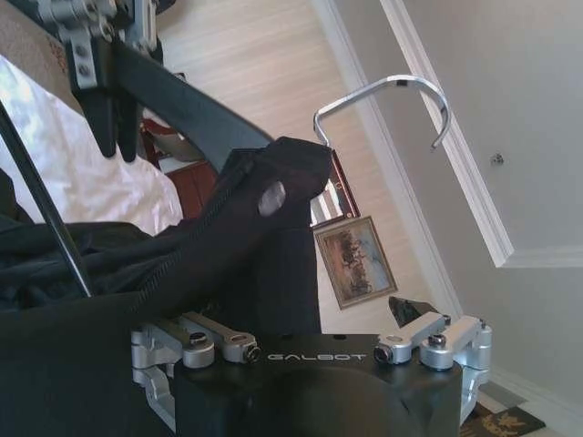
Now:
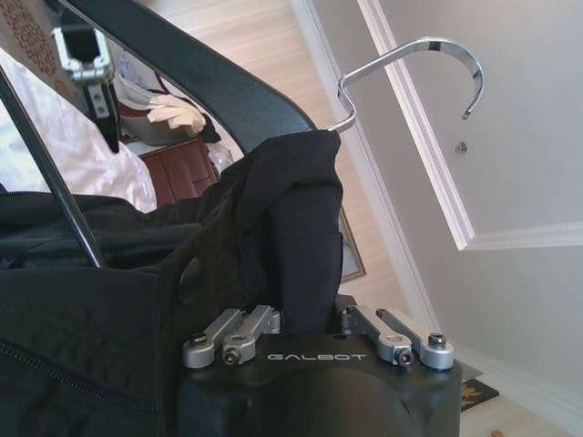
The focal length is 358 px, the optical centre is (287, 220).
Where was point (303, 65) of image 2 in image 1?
[331, 78]
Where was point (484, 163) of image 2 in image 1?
[522, 175]
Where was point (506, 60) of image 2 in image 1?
[545, 67]
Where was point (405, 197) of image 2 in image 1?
[438, 210]
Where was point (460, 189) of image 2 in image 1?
[496, 203]
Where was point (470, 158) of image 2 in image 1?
[507, 171]
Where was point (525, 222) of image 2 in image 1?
[570, 239]
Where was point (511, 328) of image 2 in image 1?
[557, 352]
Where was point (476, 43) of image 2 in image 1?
[511, 51]
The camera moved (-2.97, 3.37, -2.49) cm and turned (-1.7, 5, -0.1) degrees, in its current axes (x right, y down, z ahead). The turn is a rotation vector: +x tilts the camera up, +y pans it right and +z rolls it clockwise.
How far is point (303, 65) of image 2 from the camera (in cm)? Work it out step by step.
Match in image 1: (331, 78)
Lens distortion: small
Without the rotation = (331, 78) rotated by (1.7, -5, 0.1) degrees = (300, 67)
Parallax in x = 300 - 303 = -3 px, too small to triangulate
Depth ~ 397.7 cm
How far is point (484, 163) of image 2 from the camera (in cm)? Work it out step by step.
Match in image 1: (522, 175)
Lens distortion: small
Without the rotation = (522, 175) rotated by (1.7, -5, 0.1) degrees = (481, 167)
Parallax in y = 167 - 163 = 4 px, too small to triangulate
Depth ~ 238.9 cm
